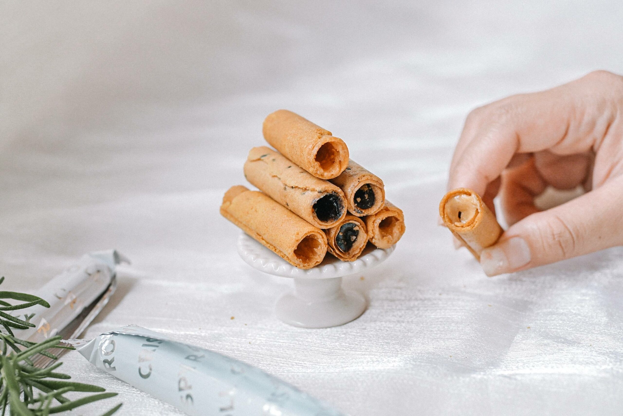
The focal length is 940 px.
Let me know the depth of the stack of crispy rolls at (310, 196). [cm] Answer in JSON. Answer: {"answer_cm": 40.0}
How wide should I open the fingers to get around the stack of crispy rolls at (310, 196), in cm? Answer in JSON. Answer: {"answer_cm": 5.7}
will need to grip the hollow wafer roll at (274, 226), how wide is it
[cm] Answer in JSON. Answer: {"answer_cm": 1.9}
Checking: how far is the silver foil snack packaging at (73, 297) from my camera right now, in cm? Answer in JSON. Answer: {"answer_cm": 44.0}
